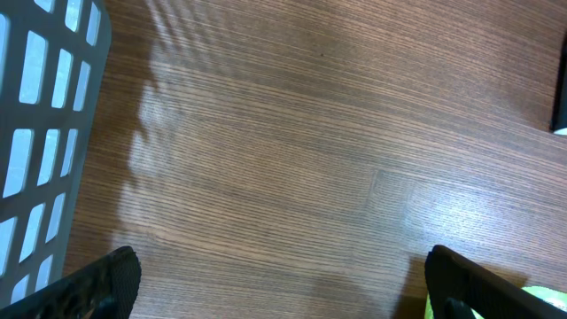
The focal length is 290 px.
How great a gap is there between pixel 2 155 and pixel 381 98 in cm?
23.5

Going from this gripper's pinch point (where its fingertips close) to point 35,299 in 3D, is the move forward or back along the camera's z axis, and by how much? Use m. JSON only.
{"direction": "back", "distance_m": 0.034}

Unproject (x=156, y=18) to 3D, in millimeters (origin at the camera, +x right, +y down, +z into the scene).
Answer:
(-93, -103, 207)

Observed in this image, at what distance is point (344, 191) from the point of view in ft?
0.783

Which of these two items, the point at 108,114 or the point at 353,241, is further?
the point at 353,241

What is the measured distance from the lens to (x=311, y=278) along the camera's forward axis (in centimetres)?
24.0

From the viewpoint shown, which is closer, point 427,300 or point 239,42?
point 239,42

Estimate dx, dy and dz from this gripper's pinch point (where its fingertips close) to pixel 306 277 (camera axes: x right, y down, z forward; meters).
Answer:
(0.019, 0.064, 0.144)

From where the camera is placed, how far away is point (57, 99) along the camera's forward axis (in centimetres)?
15.2

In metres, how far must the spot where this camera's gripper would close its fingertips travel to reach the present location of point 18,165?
0.130

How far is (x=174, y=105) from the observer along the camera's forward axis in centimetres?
21.3

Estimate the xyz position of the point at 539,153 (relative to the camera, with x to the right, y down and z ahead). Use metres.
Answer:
(0.238, -0.006, 0.266)

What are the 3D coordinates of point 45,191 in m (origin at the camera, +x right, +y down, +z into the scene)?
(-0.135, 0.018, 0.160)

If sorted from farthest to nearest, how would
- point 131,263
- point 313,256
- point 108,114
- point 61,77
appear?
point 313,256 > point 108,114 > point 61,77 > point 131,263

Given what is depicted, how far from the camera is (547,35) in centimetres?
25.7

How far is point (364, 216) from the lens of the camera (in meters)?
0.243

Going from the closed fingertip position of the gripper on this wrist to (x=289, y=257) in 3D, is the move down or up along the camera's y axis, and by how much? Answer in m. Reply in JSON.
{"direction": "down", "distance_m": 0.046}

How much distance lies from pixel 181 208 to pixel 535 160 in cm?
31.9

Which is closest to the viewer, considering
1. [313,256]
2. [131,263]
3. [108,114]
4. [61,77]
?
[131,263]

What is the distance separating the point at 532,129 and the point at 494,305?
0.275 meters

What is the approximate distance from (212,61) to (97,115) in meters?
0.091

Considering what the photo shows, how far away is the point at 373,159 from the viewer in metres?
0.240

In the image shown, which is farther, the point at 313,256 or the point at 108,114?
the point at 313,256

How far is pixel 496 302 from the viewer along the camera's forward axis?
64 mm

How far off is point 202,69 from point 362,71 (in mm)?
126

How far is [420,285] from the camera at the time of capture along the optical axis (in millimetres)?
257

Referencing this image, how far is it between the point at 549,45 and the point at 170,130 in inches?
13.32
